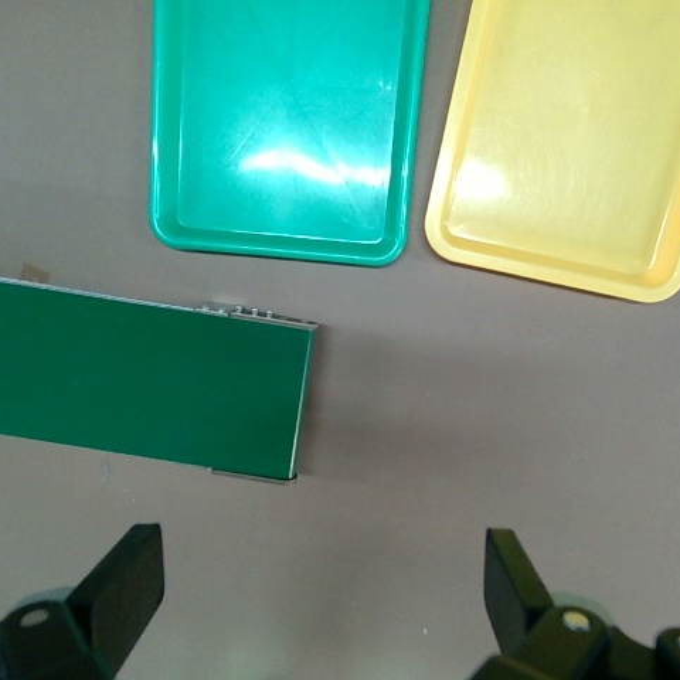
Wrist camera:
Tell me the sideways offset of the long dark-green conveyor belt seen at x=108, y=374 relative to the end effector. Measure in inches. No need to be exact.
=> Left by 9 in.
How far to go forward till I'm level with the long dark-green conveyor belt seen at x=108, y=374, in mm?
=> Around 356 mm.
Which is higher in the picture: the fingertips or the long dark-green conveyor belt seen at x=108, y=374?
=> The long dark-green conveyor belt seen at x=108, y=374.
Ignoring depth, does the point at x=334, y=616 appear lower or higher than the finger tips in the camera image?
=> Lower.
